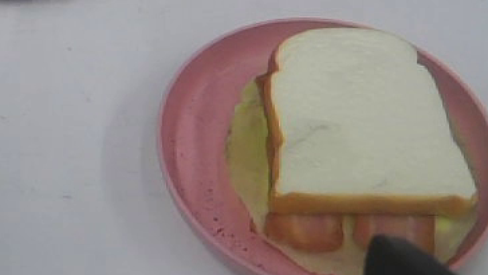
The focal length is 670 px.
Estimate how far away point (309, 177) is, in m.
0.369
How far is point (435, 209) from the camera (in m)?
0.370
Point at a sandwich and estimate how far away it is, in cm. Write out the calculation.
Position in the image: (345, 153)
Edges: (241, 199), (446, 117)
Size in pixels = √((446 - 241)² + (199 - 117)²) = 221 px
True size ≈ 12.8 cm
Depth = focal length · true size / size in pixels = 670 · 12.8 / 221 = 38.8 cm
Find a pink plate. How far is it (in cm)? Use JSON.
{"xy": [201, 97], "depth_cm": 46.1}
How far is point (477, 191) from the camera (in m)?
0.365
